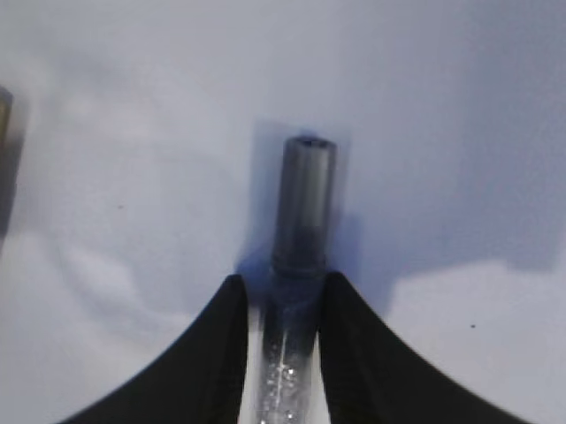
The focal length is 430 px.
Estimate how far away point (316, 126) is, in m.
0.10
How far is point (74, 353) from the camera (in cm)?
13.8
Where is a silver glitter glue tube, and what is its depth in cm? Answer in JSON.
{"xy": [309, 161], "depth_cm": 9.9}
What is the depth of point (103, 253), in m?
0.12
